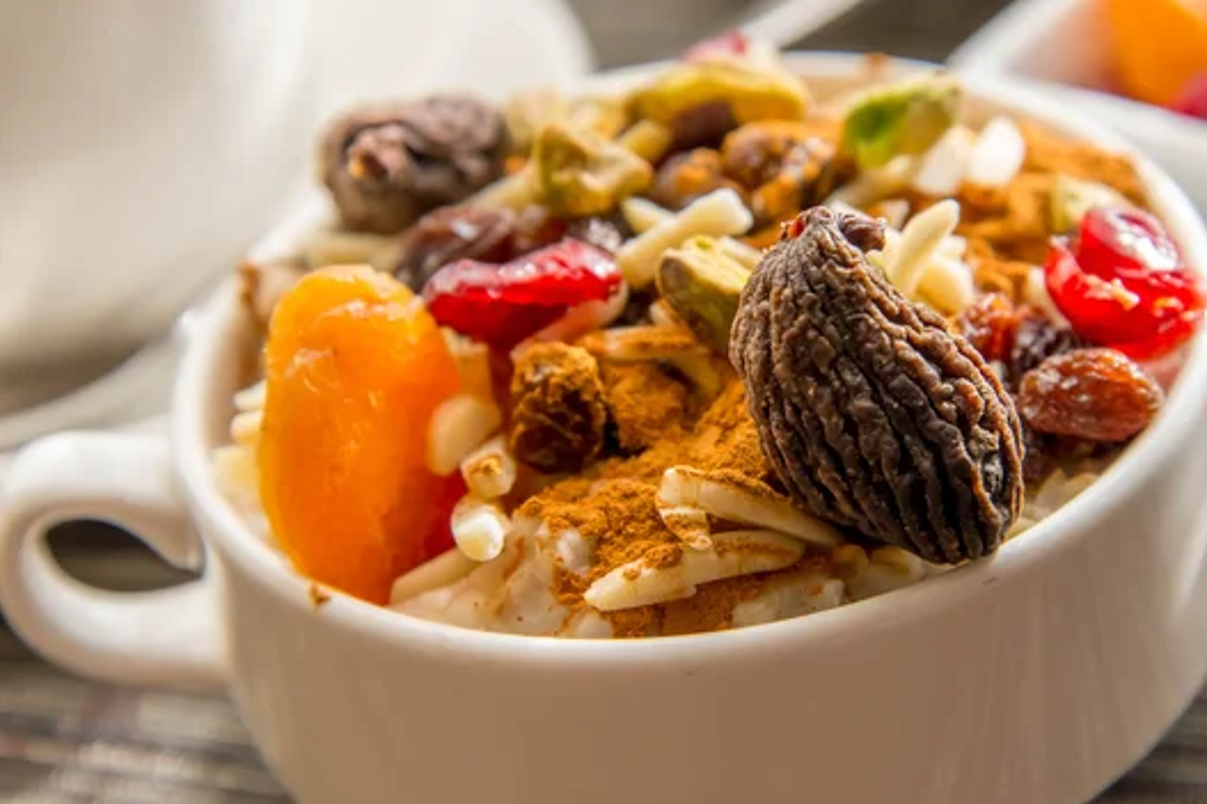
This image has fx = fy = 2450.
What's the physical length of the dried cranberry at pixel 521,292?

About 2.0 cm.

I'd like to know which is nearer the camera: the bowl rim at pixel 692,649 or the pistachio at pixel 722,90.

The bowl rim.

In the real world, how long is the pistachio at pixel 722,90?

About 2.0 cm.

